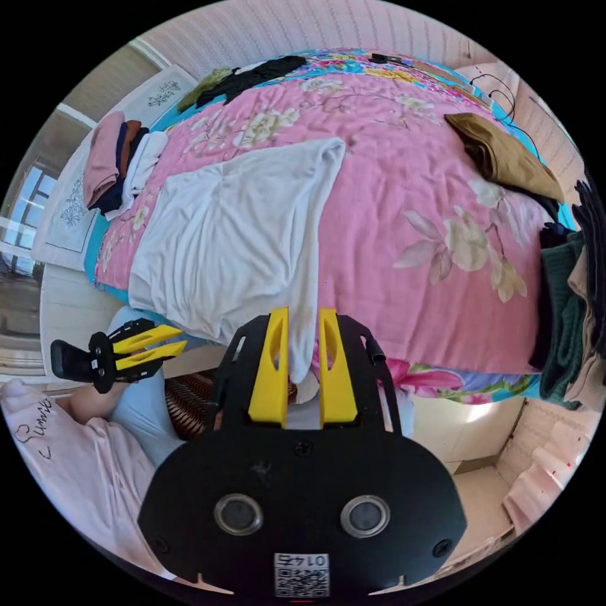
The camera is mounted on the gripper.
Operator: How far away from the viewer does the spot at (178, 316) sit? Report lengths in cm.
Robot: ~29.0cm
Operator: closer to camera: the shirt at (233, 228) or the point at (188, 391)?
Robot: The shirt
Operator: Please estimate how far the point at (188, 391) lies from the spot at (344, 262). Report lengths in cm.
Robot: ~56.4cm
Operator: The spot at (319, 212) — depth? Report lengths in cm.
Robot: ~20.7cm
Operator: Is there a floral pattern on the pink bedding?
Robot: yes
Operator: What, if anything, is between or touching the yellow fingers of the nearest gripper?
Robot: a white piece of fabric
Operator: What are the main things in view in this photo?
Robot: bed, clothes, two grippers, a person
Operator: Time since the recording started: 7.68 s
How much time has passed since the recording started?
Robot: 7.68 s
